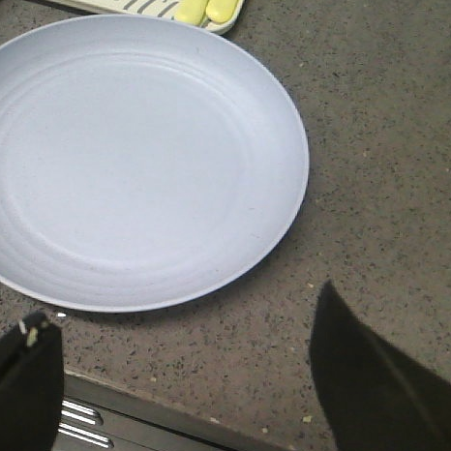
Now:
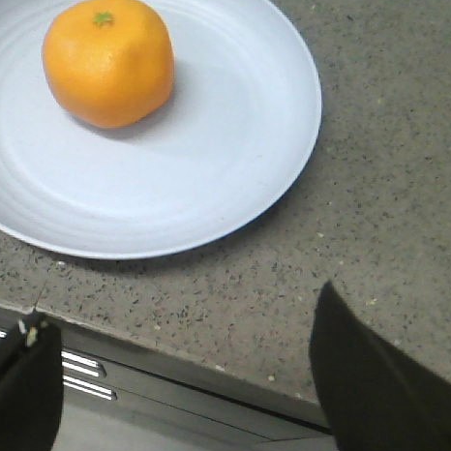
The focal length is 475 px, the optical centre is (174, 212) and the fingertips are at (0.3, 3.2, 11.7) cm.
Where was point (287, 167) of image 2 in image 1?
[278, 219]
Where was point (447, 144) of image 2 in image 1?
[430, 196]
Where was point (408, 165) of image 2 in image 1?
[394, 217]
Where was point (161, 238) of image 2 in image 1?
[157, 290]
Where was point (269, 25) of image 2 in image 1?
[259, 83]
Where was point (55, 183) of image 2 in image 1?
[56, 235]
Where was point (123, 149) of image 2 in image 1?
[121, 201]
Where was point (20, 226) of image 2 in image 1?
[22, 279]
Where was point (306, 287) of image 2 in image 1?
[298, 338]
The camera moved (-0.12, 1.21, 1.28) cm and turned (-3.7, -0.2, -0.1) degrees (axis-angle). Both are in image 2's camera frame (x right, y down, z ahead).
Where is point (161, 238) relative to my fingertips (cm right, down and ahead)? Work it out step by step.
Match in image 1: (157, 290)
Lens distortion: small
Corrected for the turn = (157, 290) rotated by (3.7, 0.2, 0.1) degrees = (159, 259)
Parallax in y = 259 - 238 = 21 px
Pixels from centre = 259 - 212 = 47 px
Depth = (focal length × move down - pixels from centre × move ahead) / parallax = (475 × 1.21 - 47 × 1.28) / 21 = (574.75 - 60.16) / 21 = 514.59 / 21 = 24.5 cm
Right of the camera = (x - centre x) × depth / focal length = (161 - 174) × 24.5 / 475 = -0.7 cm
Down from the camera = (y - centre y) × depth / focal length = (238 - 212) × 24.5 / 475 = 1.3 cm
Offset = (right, down, depth) - fingertips = (-0.7, 1.3, 24.5) - (0.3, 3.2, 11.7) = (-1.0, -1.9, 12.8) cm
Between the fingers? no
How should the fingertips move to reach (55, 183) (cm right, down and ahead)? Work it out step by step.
Match in image 1: (56, 235)
Lens distortion: small
Corrected for the turn = (56, 235) rotated by (3.7, 0.2, 0.1) degrees = (58, 204)
Parallax in y = 204 - 183 = 21 px
Pixels from centre = 204 - 212 = -8 px
Depth = (focal length × move down - pixels from centre × move ahead) / parallax = (475 × 1.21 - (-8) × 1.28) / 21 = (574.75 - (-10.24)) / 21 = 584.99 / 21 = 27.9 cm
Right of the camera = (x - centre x) × depth / focal length = (55 - 174) × 27.9 / 475 = -7.0 cm
Down from the camera = (y - centre y) × depth / focal length = (183 - 212) × 27.9 / 475 = -1.7 cm
Offset = (right, down, depth) - fingertips = (-7.0, -1.7, 27.9) - (0.3, 3.2, 11.7) = (-7.3, -4.9, 16.2) cm
Between the fingers? no
